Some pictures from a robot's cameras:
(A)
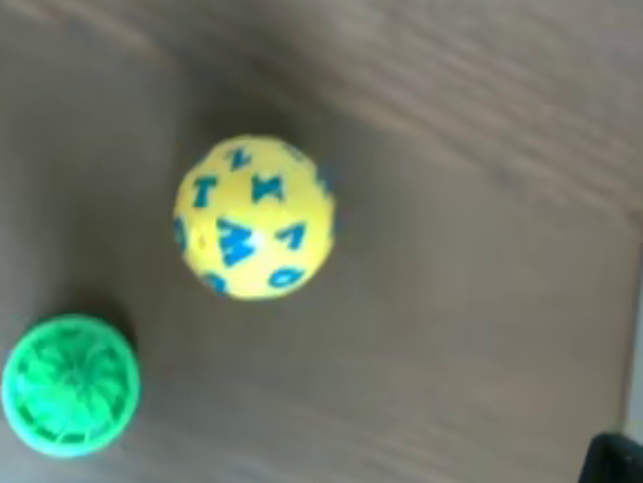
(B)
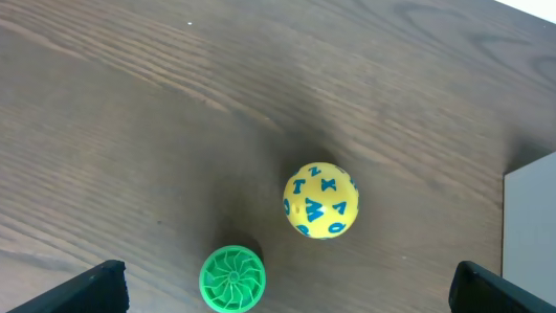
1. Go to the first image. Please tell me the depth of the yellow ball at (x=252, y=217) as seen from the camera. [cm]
approximately 26.3 centimetres
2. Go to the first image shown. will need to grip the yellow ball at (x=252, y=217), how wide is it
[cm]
approximately 6.1 centimetres
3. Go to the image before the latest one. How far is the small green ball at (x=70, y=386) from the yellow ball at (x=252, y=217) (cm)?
approximately 9.3 centimetres
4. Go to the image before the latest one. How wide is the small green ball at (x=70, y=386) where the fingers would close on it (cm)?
approximately 5.1 centimetres
